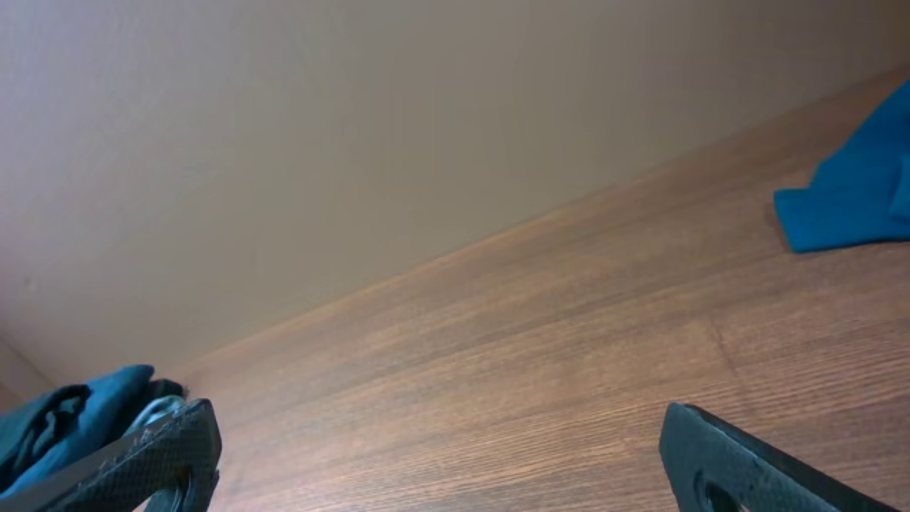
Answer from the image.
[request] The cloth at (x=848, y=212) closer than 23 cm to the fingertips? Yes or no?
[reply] no
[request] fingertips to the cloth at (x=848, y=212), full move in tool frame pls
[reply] 29.5 cm right, then 4.2 cm down, then 25.3 cm forward
